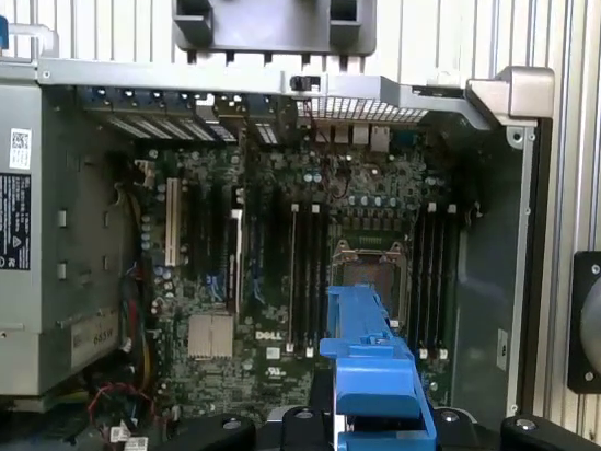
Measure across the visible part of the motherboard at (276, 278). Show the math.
Real span ≈ 31.5 cm
Edges: (151, 286), (455, 268)
Span in the image = √((455 - 151)² + (286 - 268)²) = 305 px
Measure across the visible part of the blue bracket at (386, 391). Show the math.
Real span ≈ 2.2 cm
Edges: (336, 400), (422, 386)
Span in the image = √((422 - 336)² + (400 - 386)²) = 87 px
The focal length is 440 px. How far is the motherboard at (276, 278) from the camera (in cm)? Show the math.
Distance = focal length · real span / span in the image = 440 · 31.5 / 305 = 45.4 cm
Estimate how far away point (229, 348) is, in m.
0.45
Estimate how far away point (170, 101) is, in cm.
32.1
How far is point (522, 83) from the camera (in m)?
0.29
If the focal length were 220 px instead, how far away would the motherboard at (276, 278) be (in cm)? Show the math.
Distance = focal length · real span / span in the image = 220 · 31.5 / 305 = 22.7 cm
